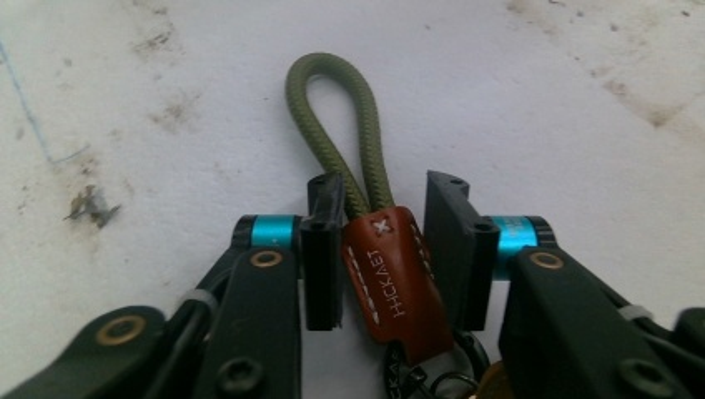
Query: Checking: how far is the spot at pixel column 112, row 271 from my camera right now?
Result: The z-distance from the camera to the spot at pixel column 112, row 271 is 0.109 m.
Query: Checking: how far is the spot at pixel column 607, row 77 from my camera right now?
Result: The z-distance from the camera to the spot at pixel column 607, row 77 is 0.136 m.
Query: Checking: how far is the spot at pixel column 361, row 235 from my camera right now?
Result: The z-distance from the camera to the spot at pixel column 361, row 235 is 0.093 m.
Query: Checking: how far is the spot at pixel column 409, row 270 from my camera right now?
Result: The z-distance from the camera to the spot at pixel column 409, row 270 is 0.089 m.
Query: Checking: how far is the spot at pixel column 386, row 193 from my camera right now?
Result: The z-distance from the camera to the spot at pixel column 386, row 193 is 0.113 m.
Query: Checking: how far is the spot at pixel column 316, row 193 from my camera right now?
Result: The z-distance from the camera to the spot at pixel column 316, row 193 is 0.092 m.
